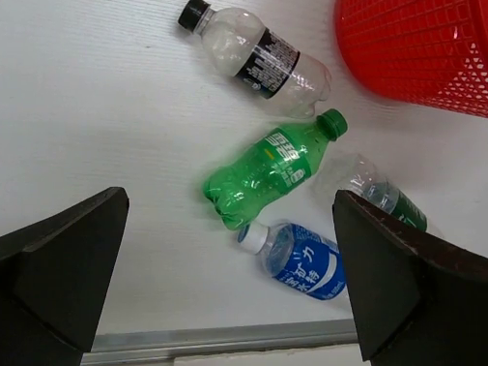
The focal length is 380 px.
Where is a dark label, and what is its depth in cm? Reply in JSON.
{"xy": [270, 66], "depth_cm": 34.1}
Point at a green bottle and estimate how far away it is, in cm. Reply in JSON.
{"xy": [286, 156], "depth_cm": 35.2}
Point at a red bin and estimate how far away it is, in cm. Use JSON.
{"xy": [447, 6], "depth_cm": 25.5}
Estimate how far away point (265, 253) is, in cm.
39.2
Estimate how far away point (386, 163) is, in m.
0.456
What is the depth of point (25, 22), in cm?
33.0
